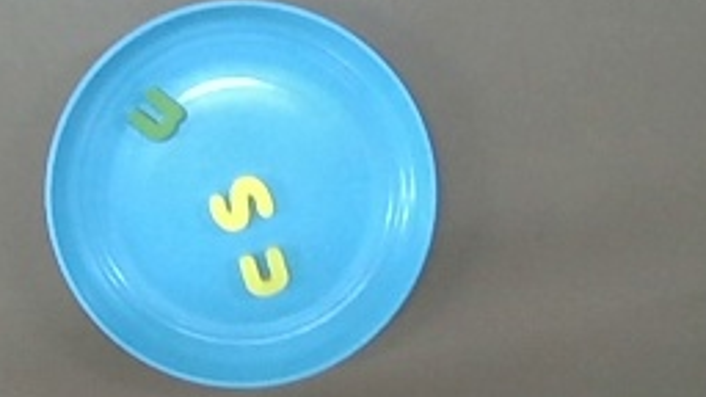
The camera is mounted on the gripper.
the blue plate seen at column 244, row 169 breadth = 19.5 cm.
